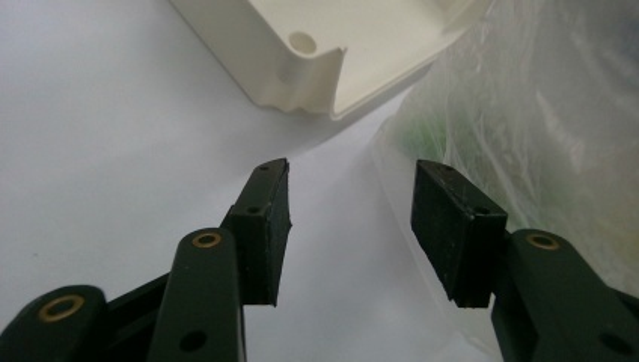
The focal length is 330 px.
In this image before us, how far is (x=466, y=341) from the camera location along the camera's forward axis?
23.0 cm

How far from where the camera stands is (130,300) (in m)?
0.07

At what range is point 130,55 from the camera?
22.8 centimetres

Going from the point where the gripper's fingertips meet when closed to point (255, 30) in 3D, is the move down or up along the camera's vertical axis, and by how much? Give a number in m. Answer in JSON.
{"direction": "up", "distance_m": 0.087}

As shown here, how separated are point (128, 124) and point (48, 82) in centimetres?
5.3

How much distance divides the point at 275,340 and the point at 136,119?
0.534ft

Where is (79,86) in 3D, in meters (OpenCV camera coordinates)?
(-0.154, -0.061, 0.208)

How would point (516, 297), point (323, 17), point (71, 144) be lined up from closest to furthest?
1. point (516, 297)
2. point (71, 144)
3. point (323, 17)

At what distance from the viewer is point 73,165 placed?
0.617ft

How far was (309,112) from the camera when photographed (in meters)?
0.26

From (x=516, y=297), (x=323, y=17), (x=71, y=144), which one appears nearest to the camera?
(x=516, y=297)

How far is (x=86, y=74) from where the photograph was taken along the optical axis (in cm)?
21.2

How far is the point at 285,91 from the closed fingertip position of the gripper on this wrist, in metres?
0.12

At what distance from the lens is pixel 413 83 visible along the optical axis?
313 mm

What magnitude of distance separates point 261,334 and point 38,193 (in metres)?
0.14

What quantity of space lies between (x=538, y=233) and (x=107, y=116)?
23.3cm

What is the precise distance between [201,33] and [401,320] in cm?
24.6

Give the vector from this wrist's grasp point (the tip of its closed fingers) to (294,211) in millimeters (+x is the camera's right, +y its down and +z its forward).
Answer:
(-27, 19, 112)

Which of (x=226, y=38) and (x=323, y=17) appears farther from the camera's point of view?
(x=323, y=17)

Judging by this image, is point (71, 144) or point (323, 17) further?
point (323, 17)

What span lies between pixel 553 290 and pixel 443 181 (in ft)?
0.13

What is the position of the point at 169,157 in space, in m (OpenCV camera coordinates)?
(-0.096, -0.015, 0.208)

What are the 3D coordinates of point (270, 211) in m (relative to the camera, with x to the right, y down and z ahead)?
(-0.012, 0.008, 0.083)

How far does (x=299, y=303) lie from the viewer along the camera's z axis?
0.661ft

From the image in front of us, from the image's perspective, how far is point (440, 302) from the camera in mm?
231

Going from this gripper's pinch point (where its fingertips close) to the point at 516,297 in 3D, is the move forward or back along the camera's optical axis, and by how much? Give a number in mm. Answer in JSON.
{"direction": "back", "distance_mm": 42}

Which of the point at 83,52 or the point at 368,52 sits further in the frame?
the point at 368,52
